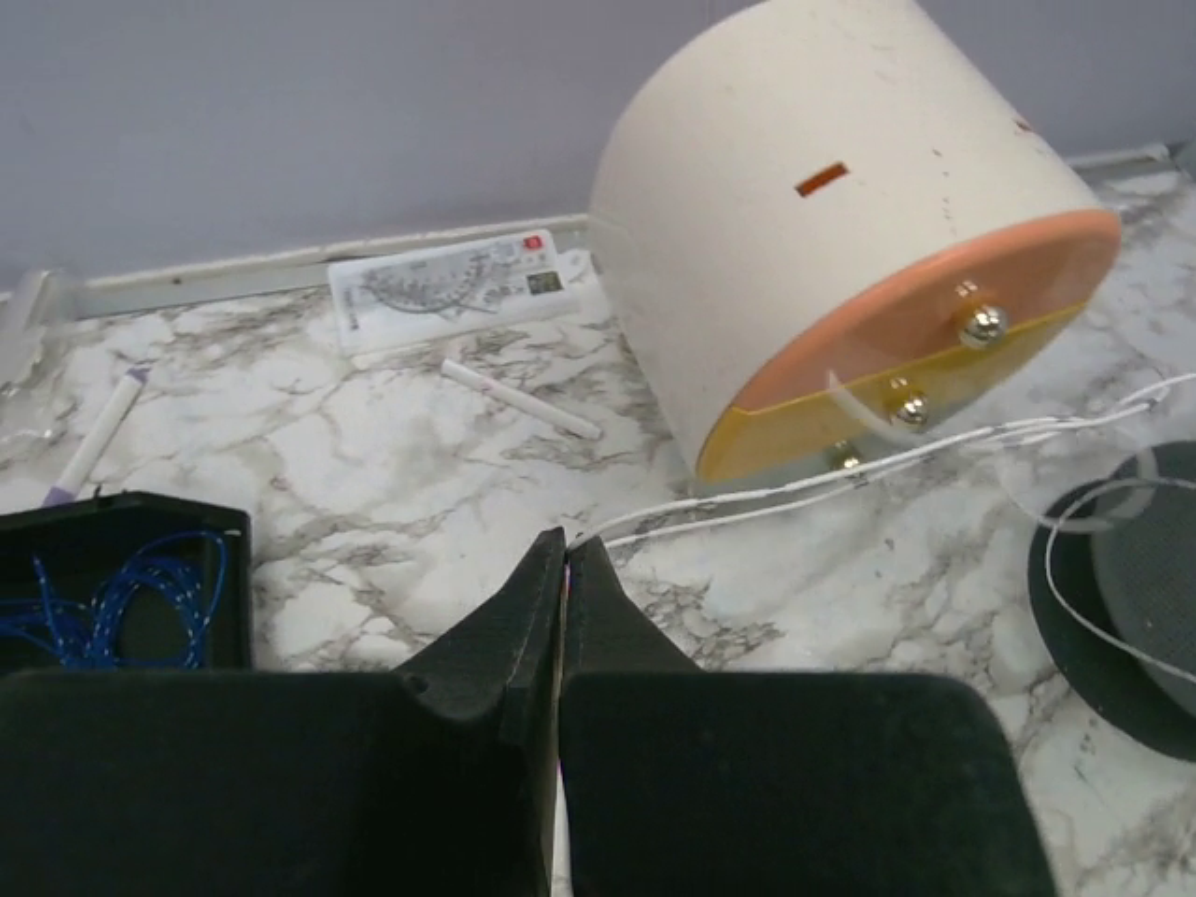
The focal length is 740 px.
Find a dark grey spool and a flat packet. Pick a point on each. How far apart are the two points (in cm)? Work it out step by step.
Dark grey spool: at (1139, 580), depth ≈ 44.2 cm
Flat packet: at (458, 284), depth ≈ 56.1 cm
Offset in the image plane ≈ 48.4 cm
Depth offset = 56.1 − 44.2 = 11.9 cm
Total distance = √(offset in the image plane² + depth offset²) = √(48.4² + 11.9²) = 49.8 cm
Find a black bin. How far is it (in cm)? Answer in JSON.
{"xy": [113, 580], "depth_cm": 43.5}
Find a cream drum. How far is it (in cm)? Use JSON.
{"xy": [841, 225], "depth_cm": 30.3}
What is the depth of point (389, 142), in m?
0.497
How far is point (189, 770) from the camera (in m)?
0.031
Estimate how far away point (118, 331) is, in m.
0.519
